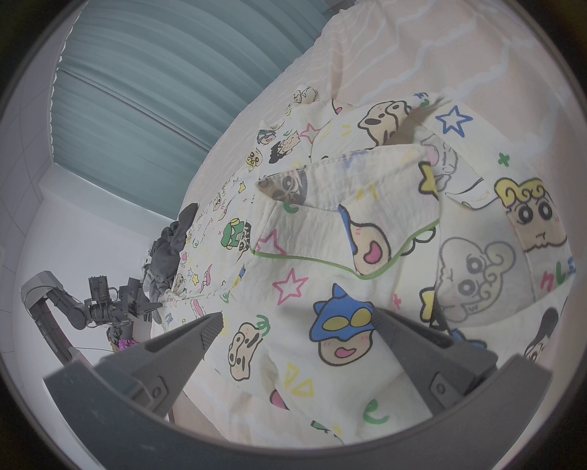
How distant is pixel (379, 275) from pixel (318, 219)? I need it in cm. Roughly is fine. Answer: 5
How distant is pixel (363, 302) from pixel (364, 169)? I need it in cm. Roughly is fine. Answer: 8
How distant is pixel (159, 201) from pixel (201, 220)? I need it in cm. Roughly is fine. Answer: 233
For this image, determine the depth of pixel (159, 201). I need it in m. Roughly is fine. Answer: 1.90
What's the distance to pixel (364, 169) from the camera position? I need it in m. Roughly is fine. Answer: 0.10
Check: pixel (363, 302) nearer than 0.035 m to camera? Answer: No.
